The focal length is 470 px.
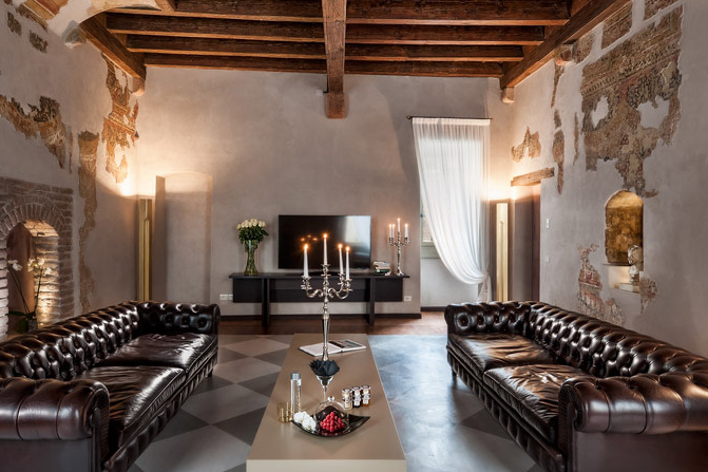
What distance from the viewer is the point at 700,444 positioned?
7.21 feet

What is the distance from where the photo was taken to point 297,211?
670cm

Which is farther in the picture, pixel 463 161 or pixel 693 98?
pixel 463 161

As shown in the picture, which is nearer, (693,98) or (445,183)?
(693,98)

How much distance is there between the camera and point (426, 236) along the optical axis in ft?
24.7

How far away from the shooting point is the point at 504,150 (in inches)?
275

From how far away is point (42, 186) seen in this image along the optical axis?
4.15m

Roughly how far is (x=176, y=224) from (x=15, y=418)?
5022mm

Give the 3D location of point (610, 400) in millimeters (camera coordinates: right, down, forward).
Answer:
(1089, 701, 2070)

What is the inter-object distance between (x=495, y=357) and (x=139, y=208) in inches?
193

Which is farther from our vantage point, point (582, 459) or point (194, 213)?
point (194, 213)

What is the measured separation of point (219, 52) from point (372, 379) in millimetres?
4651

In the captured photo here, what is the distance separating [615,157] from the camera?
4557 mm

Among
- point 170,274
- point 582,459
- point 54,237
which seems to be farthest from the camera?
point 170,274

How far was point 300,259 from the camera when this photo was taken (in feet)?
21.6

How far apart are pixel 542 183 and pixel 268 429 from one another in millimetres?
5003

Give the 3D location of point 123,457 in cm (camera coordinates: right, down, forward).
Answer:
(-111, 106, 222)

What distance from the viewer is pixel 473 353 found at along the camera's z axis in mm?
3529

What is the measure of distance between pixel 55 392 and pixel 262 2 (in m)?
4.11

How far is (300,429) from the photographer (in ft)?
7.19

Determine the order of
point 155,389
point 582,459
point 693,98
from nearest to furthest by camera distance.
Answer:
1. point 582,459
2. point 155,389
3. point 693,98

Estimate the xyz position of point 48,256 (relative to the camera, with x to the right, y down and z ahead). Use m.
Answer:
(-3.00, 0.19, 4.46)

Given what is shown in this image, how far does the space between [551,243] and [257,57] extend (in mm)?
4543
